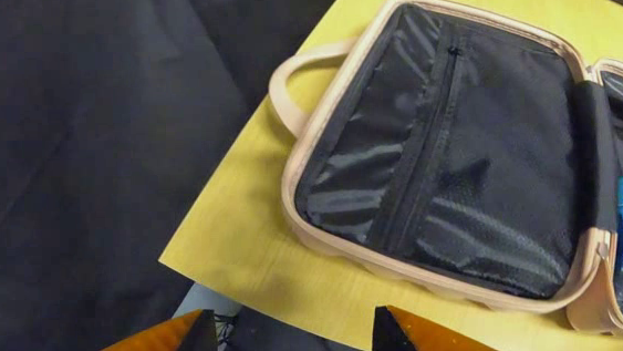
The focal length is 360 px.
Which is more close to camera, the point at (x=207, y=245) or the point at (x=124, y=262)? The point at (x=207, y=245).
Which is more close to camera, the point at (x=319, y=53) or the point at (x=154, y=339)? The point at (x=154, y=339).
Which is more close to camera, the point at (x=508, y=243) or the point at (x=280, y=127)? The point at (x=508, y=243).
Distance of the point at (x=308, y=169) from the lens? 24.7 centimetres.
